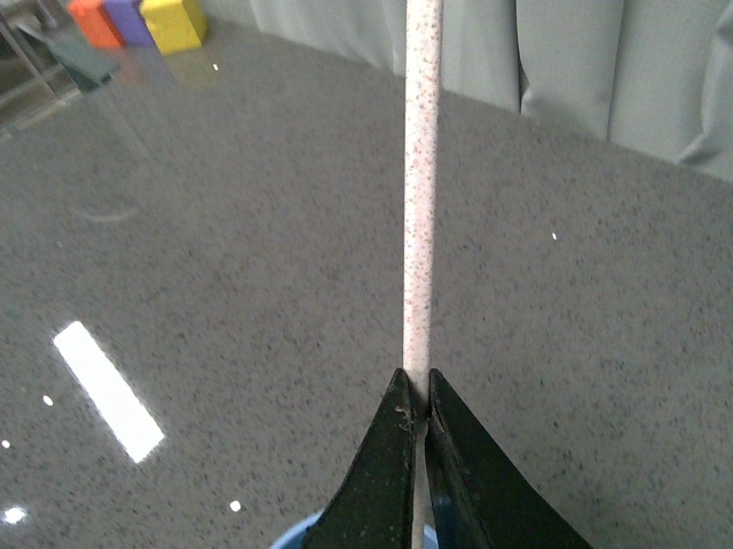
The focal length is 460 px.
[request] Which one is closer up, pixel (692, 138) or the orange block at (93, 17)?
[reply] It's pixel (692, 138).
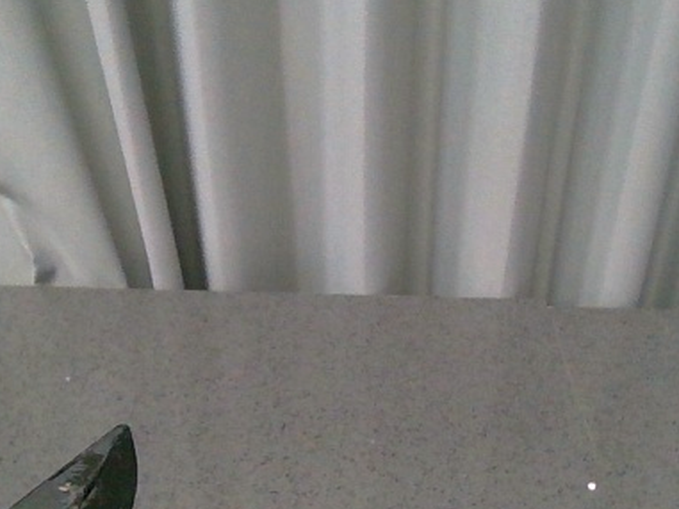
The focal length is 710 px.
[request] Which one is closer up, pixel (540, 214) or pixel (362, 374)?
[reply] It's pixel (362, 374).
